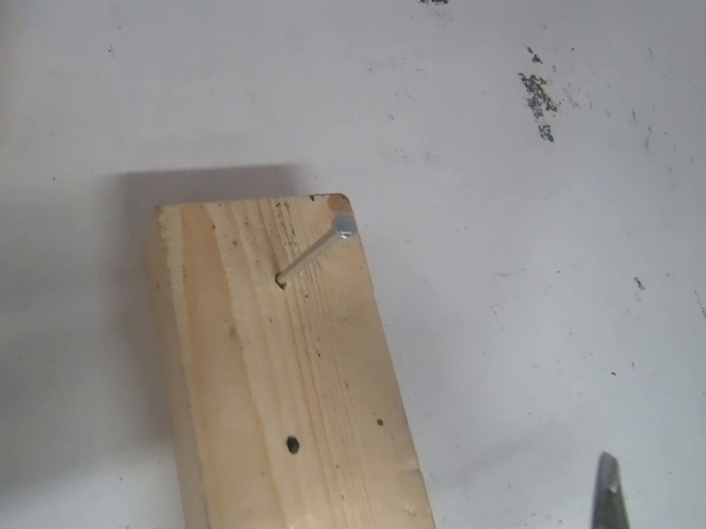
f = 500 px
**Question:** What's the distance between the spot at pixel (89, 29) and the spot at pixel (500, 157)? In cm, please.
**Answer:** About 23.5 cm

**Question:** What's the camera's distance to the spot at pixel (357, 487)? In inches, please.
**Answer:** About 6.7 in

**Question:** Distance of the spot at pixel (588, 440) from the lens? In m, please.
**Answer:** About 0.284 m

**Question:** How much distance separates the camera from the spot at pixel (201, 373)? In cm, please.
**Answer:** About 15.5 cm

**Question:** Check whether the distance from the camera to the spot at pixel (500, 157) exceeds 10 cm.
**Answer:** Yes

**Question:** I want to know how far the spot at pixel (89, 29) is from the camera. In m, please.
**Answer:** About 0.214 m

